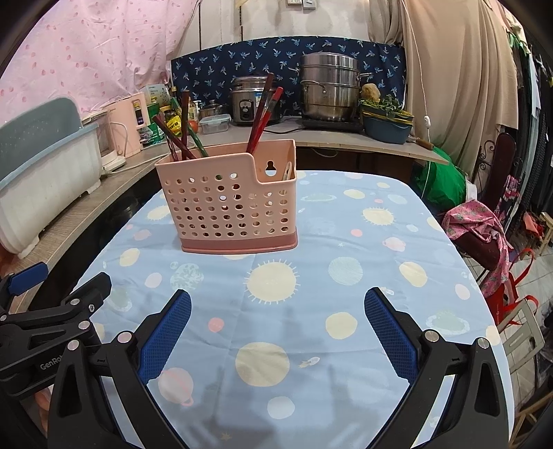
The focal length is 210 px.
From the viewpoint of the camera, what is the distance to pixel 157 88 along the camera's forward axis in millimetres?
924

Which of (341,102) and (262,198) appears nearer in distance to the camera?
(262,198)

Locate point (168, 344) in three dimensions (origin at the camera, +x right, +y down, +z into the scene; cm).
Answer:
(-5.0, 5.2, 7.9)

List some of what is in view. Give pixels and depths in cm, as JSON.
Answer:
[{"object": "pink perforated utensil basket", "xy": [232, 204], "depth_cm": 26.6}, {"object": "blue planet-print cloth", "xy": [346, 269], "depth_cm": 27.2}, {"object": "blue bowl", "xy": [387, 128], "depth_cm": 69.7}, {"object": "rice cooker", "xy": [251, 100], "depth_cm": 85.5}, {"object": "pale utensil", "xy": [288, 172], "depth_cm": 29.2}, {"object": "steel steamer pot", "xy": [328, 90], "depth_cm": 73.4}]

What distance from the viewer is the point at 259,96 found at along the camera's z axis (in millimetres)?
848

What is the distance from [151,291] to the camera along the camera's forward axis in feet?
0.83

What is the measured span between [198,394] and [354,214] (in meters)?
0.36

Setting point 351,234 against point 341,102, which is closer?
point 351,234

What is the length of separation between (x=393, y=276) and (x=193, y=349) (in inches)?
10.34

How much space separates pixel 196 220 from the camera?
0.28 meters

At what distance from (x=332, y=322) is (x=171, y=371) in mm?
183

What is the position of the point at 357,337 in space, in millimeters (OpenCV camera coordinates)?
(84, 111, 196)

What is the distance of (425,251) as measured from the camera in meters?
0.29

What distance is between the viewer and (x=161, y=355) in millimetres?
71

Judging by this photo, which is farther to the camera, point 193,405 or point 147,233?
point 147,233

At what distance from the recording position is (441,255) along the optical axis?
27.6 centimetres

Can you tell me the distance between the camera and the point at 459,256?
0.27 metres

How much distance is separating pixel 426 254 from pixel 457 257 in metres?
0.07
